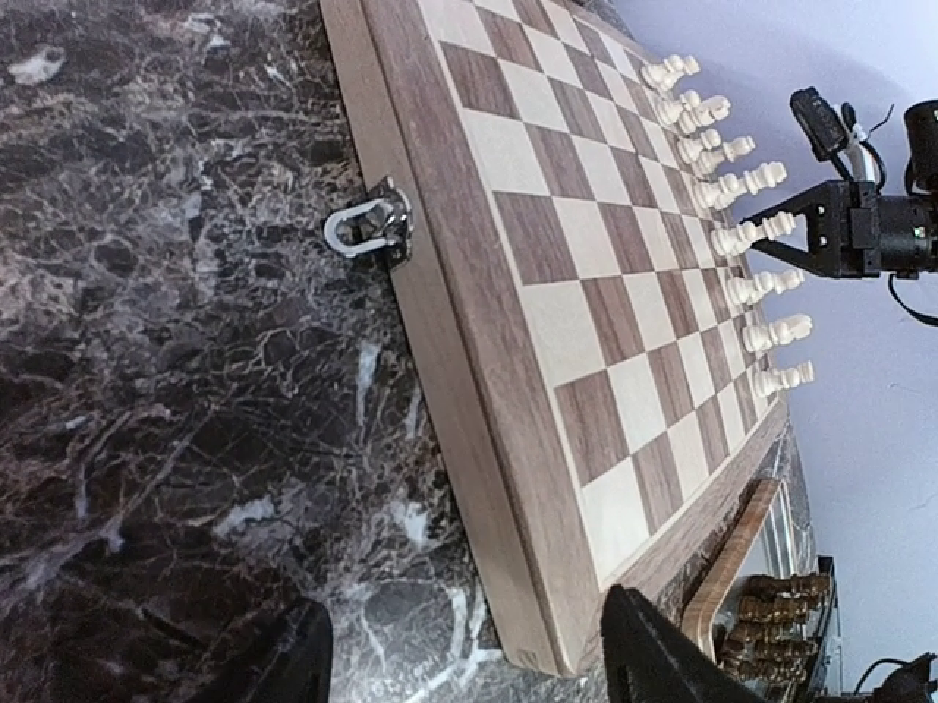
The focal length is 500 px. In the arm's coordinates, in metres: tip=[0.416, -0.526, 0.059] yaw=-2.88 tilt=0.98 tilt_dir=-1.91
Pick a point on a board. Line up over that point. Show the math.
Board: pixel (604, 428)
Where the gripper would land: (377, 599)
Offset right in the image ≈ 0.064 m
Offset up in the image ≈ 0.048 m
Image right, in the arm's axes = (cos(yaw), sin(yaw)) = (cos(-2.88), sin(-2.88)) = (-0.966, -0.259)
Image up, in the arm's axes = (-sin(yaw), cos(yaw)) = (0.259, -0.966)
Move = offset right * image right + offset up * image up = 0.064 * (-0.966, -0.259) + 0.048 * (0.259, -0.966) = (-0.049, -0.063) m
New position = tip + move = (0.416, -0.526) + (-0.049, -0.063) = (0.367, -0.589) m
Distance to move = sqrt((-0.049)^2 + (-0.063)^2) = 0.080 m
Already lined up (within 0.02 m)? 0.080 >= 0.02, so no
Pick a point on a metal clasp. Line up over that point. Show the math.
Metal clasp: pixel (375, 226)
Where the gripper would land: (377, 599)
Offset right in the image ≈ -0.010 m
Offset up in the image ≈ 0.101 m
Image right, in the arm's axes = (cos(yaw), sin(yaw)) = (cos(-2.88), sin(-2.88)) = (-0.966, -0.259)
Image up, in the arm's axes = (-sin(yaw), cos(yaw)) = (0.259, -0.966)
Move = offset right * image right + offset up * image up = -0.010 * (-0.966, -0.259) + 0.101 * (0.259, -0.966) = (0.036, -0.095) m
New position = tip + move = (0.416, -0.526) + (0.036, -0.095) = (0.452, -0.621) m
Distance to move = sqrt(0.036^2 + (-0.095)^2) = 0.102 m
Already lined up (within 0.02 m)? 0.102 >= 0.02, so no
